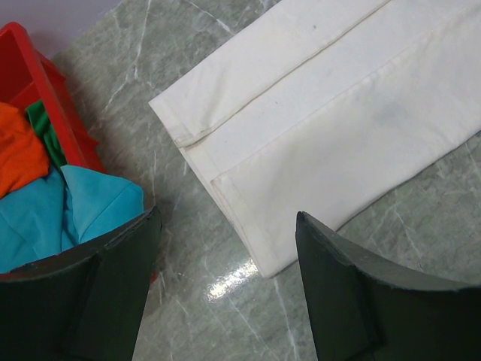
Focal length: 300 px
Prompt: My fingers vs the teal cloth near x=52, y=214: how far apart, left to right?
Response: 9 in to the left

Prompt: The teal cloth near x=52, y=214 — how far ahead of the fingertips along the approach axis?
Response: 4 in

